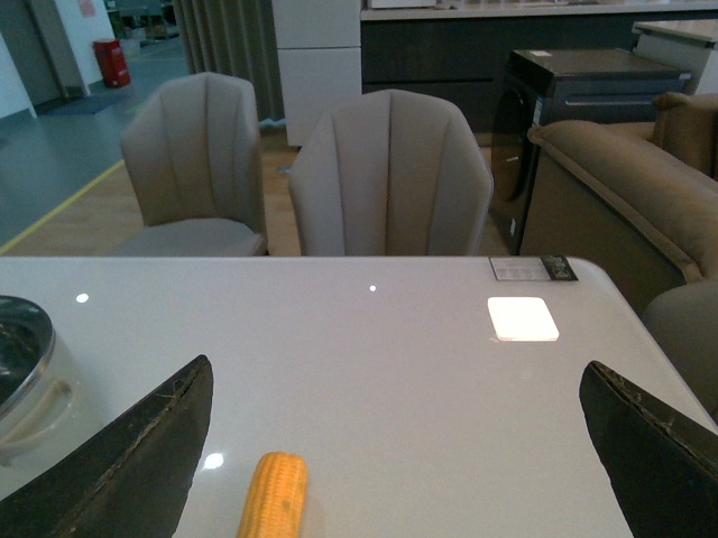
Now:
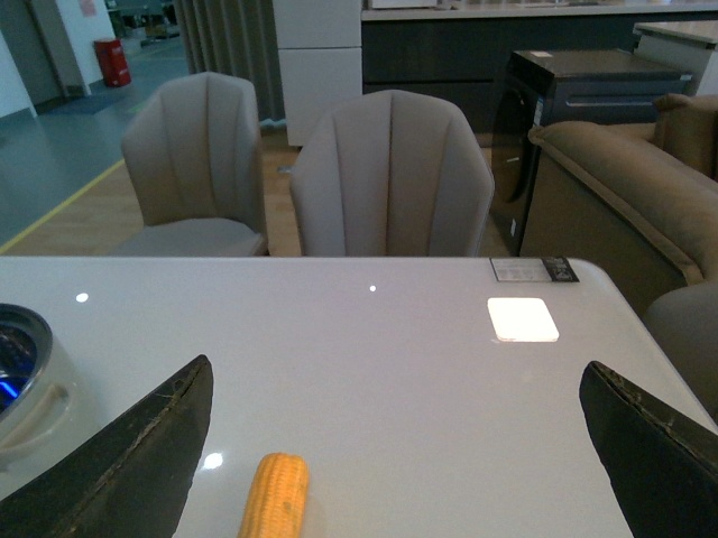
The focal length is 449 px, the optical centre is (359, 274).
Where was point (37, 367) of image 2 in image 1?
[40, 363]
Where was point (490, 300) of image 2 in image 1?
[490, 300]
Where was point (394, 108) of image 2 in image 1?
[393, 107]
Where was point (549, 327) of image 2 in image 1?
[548, 327]
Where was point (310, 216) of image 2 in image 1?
[309, 216]
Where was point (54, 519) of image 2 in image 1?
on the gripper
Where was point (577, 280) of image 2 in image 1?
[576, 279]
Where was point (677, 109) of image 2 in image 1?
[676, 107]
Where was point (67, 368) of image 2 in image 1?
[67, 367]
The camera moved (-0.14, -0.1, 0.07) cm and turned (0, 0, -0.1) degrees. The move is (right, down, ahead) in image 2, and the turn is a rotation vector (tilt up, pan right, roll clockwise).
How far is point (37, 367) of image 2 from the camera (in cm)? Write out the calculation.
In image 1: (40, 363)
Lens distortion: small
With the camera's turn undone = (40, 363) rotated by (0, 0, 0.1) degrees = (40, 362)
Disparity in y = 362 - 367 = -5 px, too small to triangulate
Depth by eye ≈ 39.1 cm
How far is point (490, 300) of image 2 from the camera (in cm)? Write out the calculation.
In image 1: (490, 300)
Lens distortion: small
With the camera's turn undone = (490, 300) rotated by (0, 0, 0.1) degrees = (490, 300)
Disparity in x = 490 - 490 = 0 px, too small to triangulate
Depth by eye ≈ 71.4 cm
